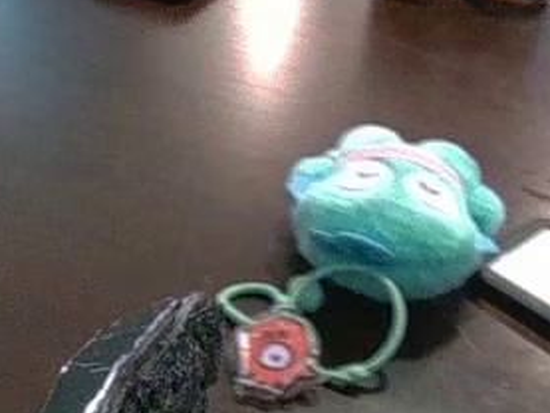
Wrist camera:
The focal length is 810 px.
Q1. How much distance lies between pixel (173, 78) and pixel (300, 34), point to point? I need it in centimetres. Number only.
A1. 11.4

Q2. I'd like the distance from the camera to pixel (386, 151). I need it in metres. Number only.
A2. 0.326

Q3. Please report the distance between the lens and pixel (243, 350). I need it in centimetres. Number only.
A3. 27.6

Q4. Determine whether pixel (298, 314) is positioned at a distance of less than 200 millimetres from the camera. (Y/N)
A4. N

